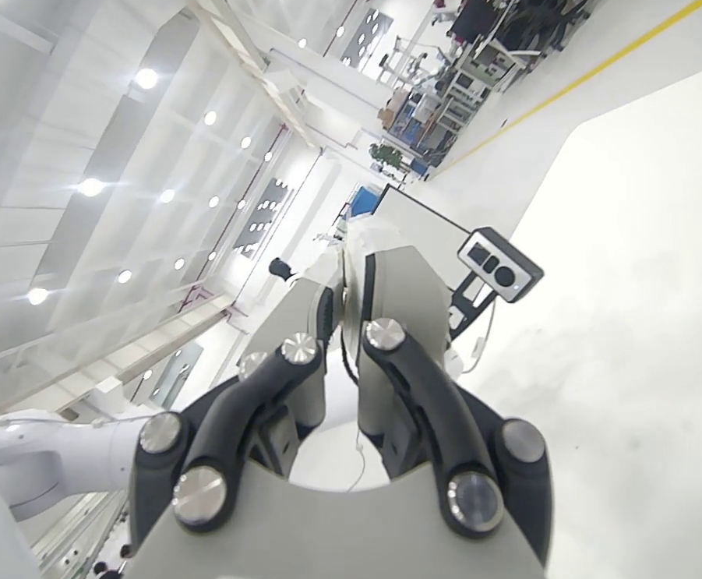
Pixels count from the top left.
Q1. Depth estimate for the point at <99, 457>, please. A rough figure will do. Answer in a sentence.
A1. The depth is 0.53 meters.

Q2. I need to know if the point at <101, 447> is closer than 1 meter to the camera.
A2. yes

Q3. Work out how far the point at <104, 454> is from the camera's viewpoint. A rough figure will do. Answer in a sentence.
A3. The depth is 0.53 meters.

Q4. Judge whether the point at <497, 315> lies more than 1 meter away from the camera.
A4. no

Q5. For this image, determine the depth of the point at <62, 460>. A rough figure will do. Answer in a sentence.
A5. The camera is 0.53 meters from the point at <62, 460>.

